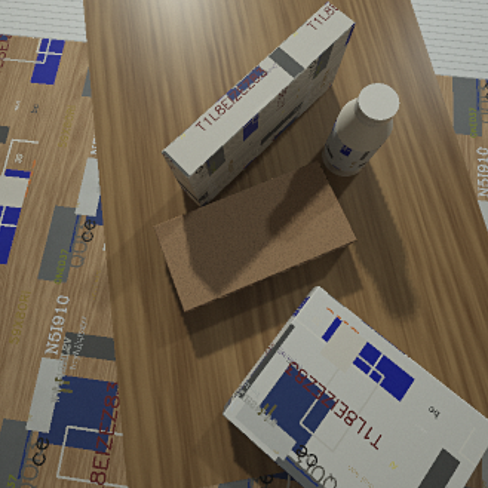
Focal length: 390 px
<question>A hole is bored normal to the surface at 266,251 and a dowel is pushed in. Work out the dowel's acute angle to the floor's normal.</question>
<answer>Approx. 0 degrees.</answer>
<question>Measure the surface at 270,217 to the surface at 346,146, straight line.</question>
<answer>Approx. 89 mm.</answer>
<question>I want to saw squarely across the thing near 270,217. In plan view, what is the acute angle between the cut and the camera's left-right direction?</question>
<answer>Approx. 71 degrees.</answer>
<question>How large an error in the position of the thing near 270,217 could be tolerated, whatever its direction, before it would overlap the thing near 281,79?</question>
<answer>Approx. 6 mm.</answer>
